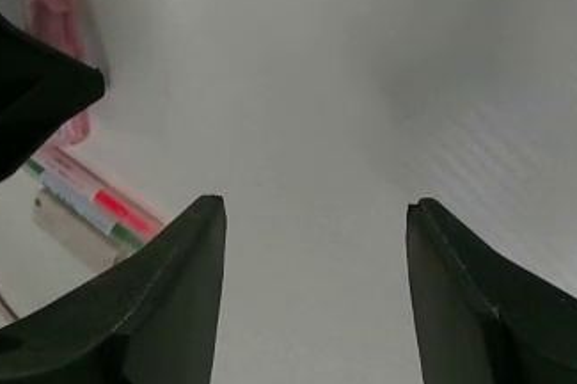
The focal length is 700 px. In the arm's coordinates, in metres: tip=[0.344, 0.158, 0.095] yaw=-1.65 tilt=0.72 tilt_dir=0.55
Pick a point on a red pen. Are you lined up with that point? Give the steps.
Red pen: at (93, 198)
Where the gripper would land if it went straight down: (462, 90)
Offset right in the picture ≈ -0.177 m
Offset up in the picture ≈ -0.074 m
Picture right, in the arm's axes = (cos(yaw), sin(yaw)) = (cos(-1.65), sin(-1.65)) = (-0.079, -0.997)
Picture up, in the arm's axes = (-sin(yaw), cos(yaw)) = (0.997, -0.079)
Move = offset right * picture right + offset up * picture up = -0.177 * (-0.079, -0.997) + (-0.074) * (0.997, -0.079) = (-0.060, 0.182) m
Goal = tip + move = (0.344, 0.158) + (-0.060, 0.182) = (0.284, 0.340) m
Distance to move = sqrt((-0.060)^2 + 0.182^2) = 0.192 m
Lined up (within 0.02 m)? 0.192 >= 0.02, so no
